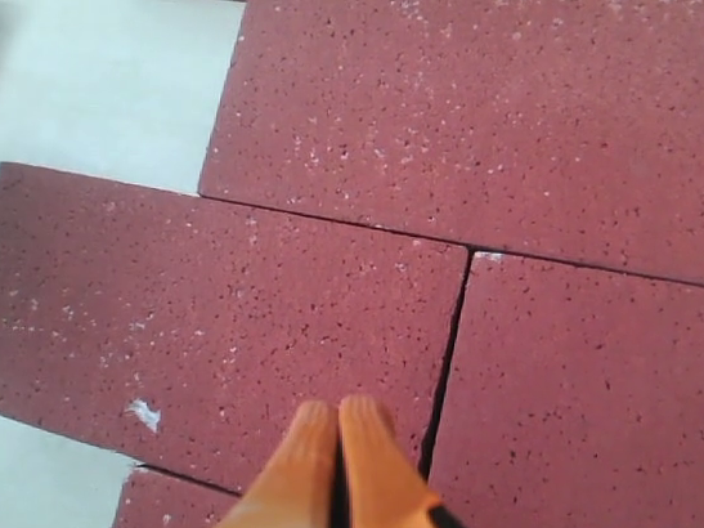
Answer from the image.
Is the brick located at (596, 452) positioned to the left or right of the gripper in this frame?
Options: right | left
right
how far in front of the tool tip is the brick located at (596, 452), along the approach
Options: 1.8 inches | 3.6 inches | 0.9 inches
3.6 inches
